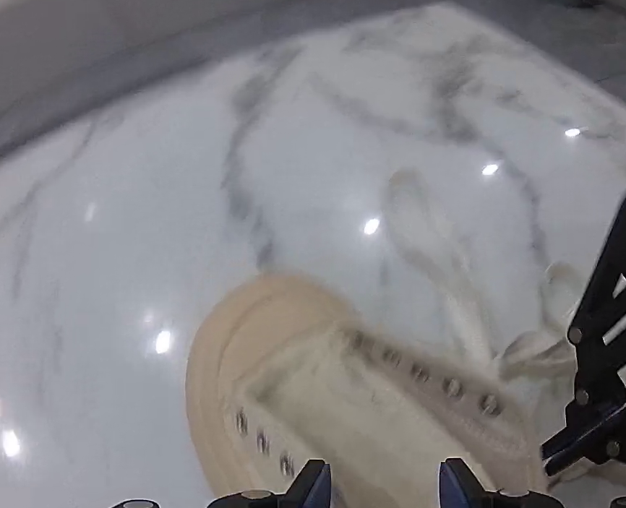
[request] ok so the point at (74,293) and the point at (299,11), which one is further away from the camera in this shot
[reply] the point at (299,11)
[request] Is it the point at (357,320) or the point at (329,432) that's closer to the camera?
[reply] the point at (329,432)
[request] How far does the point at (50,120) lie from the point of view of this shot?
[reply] roughly 124.9 cm
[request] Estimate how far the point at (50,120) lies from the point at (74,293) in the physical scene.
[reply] roughly 111.2 cm
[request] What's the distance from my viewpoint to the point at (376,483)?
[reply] roughly 20.3 cm
